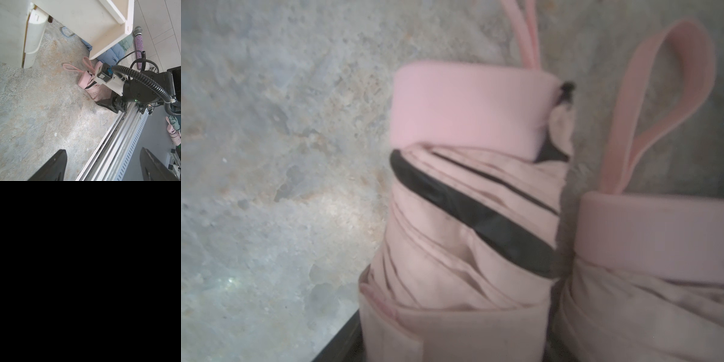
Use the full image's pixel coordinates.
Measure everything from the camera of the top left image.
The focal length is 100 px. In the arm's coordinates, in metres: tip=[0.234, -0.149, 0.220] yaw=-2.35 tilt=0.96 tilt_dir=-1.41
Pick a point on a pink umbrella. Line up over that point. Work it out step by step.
Pink umbrella: at (92, 89)
Spot straight below the gripper: (48, 134)
Offset right in the picture ~ 0.107 m
Offset up in the picture ~ 0.125 m
Picture right, in the arm's axes = (cos(yaw), sin(yaw)) = (cos(-2.35), sin(-2.35)) = (-0.703, -0.711)
Picture up, in the arm's axes = (-sin(yaw), cos(yaw)) = (0.711, -0.703)
Move = offset right * picture right + offset up * picture up = 0.107 * (-0.703, -0.711) + 0.125 * (0.711, -0.703) = (0.014, -0.164) m
Target = tip + move = (0.234, -0.149) + (0.014, -0.164) = (0.248, -0.313) m
Distance to move = sqrt(0.014**2 + (-0.164)**2) = 0.165 m
Lined up before moving (within 0.02 m)? 0.165 >= 0.02, so no
